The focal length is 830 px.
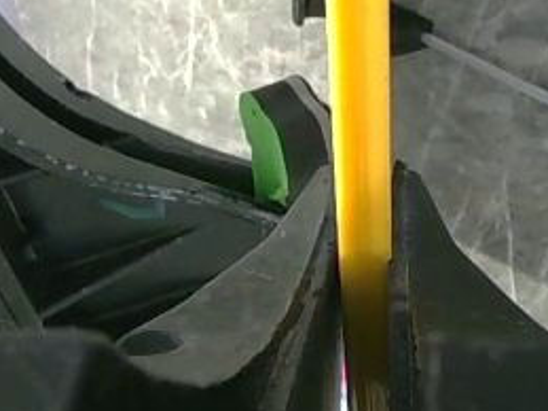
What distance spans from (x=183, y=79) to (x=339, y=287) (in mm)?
491

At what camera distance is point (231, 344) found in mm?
76

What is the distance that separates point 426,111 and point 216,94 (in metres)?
0.192

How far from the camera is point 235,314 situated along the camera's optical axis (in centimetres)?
8.5

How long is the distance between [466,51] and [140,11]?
0.305 m

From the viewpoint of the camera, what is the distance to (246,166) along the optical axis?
254mm

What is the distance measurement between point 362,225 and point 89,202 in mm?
141

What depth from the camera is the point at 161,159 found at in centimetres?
24.4

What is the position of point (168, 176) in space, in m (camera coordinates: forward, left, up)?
(0.234, 0.028, 0.008)

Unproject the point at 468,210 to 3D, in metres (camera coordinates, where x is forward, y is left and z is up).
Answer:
(0.386, -0.091, -0.003)

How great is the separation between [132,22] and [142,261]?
0.392 metres

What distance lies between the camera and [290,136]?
0.232 meters

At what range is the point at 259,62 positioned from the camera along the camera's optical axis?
485 mm

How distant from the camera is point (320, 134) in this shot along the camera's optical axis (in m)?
0.230

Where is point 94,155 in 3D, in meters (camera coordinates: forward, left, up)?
(0.223, 0.045, 0.013)

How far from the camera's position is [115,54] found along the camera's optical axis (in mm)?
647

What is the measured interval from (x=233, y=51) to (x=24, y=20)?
0.355 meters

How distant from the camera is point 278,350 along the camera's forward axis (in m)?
0.077
